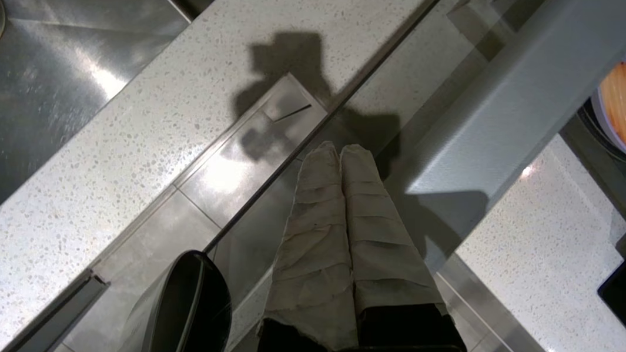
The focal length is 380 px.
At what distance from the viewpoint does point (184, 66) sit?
1.280 feet

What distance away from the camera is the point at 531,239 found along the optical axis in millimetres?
479

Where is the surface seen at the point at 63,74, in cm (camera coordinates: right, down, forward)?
(-38.5, -15.7, 57.8)

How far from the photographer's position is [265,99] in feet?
1.345

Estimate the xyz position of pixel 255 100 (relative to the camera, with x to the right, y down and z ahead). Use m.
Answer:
(-0.062, -0.080, 0.408)

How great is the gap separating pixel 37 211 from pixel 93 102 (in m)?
0.265

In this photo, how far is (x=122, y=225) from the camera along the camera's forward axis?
1.300ft

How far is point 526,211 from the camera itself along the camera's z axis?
1.554ft

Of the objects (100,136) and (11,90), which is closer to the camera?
(100,136)

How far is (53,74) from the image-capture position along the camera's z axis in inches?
22.67

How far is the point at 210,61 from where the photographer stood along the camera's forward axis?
39.4 cm

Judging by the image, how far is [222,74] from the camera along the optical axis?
39.7cm

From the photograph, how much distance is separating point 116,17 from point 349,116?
16.22 inches

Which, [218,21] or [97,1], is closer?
[218,21]

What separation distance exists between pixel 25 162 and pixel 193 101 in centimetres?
38.9

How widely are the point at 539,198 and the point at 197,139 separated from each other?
16.10 inches

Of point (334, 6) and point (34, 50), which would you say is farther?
point (34, 50)

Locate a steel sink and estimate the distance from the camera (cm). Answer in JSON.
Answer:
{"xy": [0, 71], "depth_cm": 56.5}
